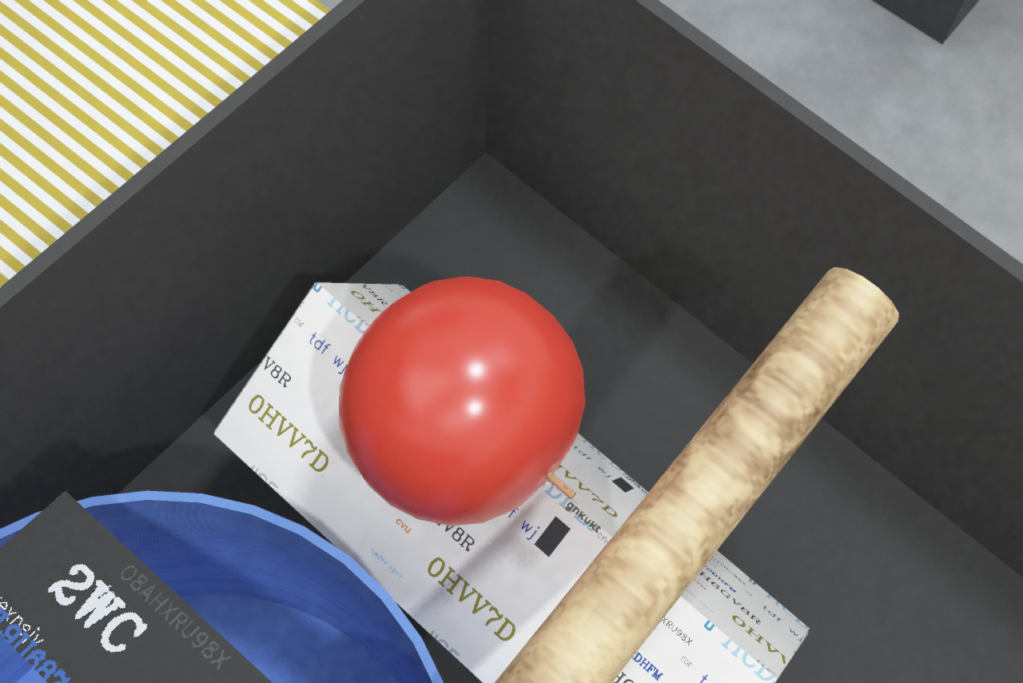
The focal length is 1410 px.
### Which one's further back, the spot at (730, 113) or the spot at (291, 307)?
the spot at (291, 307)

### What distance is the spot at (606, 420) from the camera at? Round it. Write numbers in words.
twenty-three inches

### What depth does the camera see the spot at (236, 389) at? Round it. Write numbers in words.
twenty-three inches

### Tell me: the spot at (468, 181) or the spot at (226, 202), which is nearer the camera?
the spot at (226, 202)

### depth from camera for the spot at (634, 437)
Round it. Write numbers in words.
twenty-three inches

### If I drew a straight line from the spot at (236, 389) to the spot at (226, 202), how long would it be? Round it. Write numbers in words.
five inches

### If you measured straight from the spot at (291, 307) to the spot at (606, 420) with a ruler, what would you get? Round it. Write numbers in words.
five inches

